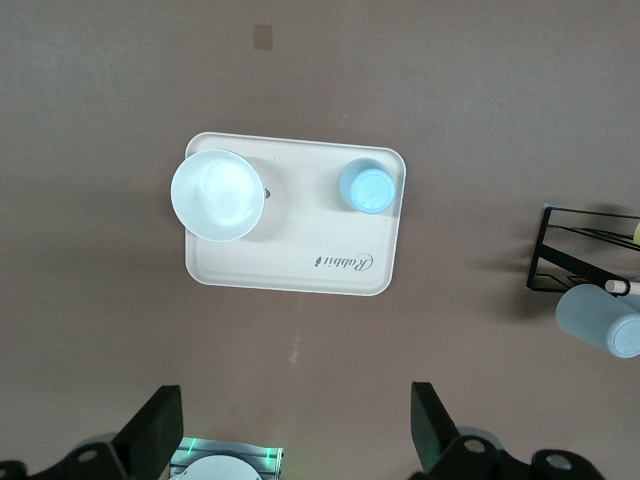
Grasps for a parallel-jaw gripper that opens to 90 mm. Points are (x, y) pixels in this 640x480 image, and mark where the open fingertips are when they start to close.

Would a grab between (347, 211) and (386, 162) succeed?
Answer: Yes

